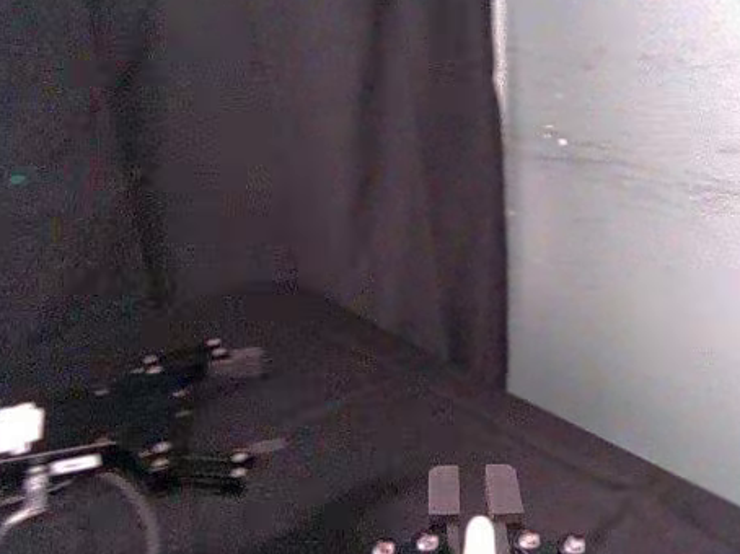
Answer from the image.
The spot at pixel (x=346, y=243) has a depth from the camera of 93.4 centimeters.
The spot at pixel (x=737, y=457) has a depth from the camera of 75.0 centimeters.
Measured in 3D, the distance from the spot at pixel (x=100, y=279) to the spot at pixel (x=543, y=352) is 62.0 centimeters.
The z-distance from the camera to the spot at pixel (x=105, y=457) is 38.0 centimeters.
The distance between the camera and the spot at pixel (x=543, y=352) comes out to 96.2 centimeters.
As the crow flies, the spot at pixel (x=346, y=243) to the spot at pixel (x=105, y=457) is 58.6 centimeters.
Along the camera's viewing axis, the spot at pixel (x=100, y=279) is 81.5 centimeters out.
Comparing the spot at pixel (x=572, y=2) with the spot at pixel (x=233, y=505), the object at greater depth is the spot at pixel (x=572, y=2).
